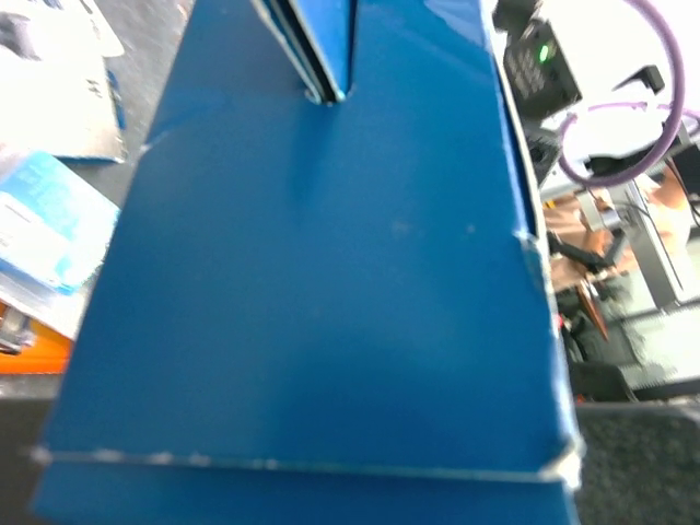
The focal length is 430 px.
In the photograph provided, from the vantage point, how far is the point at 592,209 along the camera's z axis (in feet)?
3.306

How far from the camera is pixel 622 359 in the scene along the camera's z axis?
2.971 meters

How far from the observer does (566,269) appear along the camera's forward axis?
4.844 feet

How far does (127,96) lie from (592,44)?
2.137 ft

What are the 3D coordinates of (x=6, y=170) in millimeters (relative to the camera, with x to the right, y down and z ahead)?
(-216, -58, 262)

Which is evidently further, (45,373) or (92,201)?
(92,201)

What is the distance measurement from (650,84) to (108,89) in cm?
51.2

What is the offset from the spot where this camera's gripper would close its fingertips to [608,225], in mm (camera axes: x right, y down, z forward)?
(602, -110, 863)

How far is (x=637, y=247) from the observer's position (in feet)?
3.259

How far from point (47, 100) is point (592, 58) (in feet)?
2.367

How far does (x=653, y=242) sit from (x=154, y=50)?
1.028 m

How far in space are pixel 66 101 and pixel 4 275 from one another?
0.479 ft

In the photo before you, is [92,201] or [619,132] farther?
[619,132]

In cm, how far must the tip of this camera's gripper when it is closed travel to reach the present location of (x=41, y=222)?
23.3

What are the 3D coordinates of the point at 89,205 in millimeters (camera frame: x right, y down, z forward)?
(-187, -41, 297)

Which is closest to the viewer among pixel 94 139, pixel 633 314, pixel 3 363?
pixel 3 363

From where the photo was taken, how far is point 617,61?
0.676 m

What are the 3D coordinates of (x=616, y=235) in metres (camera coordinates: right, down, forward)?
(0.688, -0.075, 1.125)

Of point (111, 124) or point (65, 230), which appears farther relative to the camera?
point (111, 124)

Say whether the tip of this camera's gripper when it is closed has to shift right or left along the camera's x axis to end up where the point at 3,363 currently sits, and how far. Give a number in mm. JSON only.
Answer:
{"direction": "left", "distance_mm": 207}

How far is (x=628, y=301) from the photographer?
120.55 inches

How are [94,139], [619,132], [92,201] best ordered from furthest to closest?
[619,132] > [94,139] > [92,201]

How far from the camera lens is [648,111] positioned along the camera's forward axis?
0.419 m

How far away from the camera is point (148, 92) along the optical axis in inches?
17.26

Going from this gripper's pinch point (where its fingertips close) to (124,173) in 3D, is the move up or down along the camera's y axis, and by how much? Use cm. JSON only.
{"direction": "up", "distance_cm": 10.0}

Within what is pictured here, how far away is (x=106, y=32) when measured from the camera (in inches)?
15.54

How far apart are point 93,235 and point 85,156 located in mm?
75
